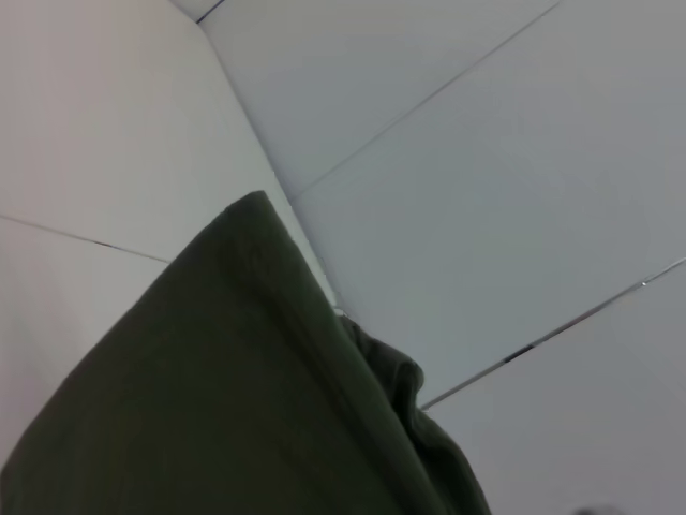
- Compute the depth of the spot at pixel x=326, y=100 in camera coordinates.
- Around 1.020 m.
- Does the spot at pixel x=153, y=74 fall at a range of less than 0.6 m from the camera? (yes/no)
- No.
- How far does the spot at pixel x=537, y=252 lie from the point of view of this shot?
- That's 0.845 m.
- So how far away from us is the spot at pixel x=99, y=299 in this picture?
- It's roughly 0.488 m from the lens.
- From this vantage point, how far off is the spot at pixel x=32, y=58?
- It's roughly 0.608 m from the lens.
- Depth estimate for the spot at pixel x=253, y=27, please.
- Depth: 1.104 m.
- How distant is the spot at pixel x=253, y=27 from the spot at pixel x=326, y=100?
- Close to 0.206 m.
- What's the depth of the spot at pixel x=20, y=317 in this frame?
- It's about 0.413 m away.
